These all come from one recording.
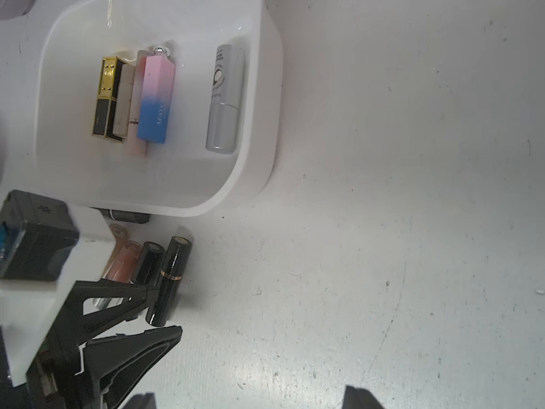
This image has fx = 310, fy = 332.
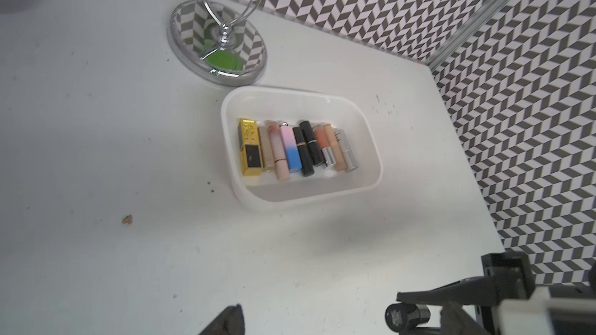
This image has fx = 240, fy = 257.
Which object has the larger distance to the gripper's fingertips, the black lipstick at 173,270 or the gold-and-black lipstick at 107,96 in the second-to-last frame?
gold-and-black lipstick

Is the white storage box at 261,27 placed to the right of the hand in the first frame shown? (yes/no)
yes

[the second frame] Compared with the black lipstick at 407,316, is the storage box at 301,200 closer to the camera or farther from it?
farther

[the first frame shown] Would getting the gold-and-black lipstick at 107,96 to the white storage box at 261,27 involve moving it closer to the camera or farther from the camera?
closer

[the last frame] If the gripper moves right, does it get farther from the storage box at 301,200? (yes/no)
yes

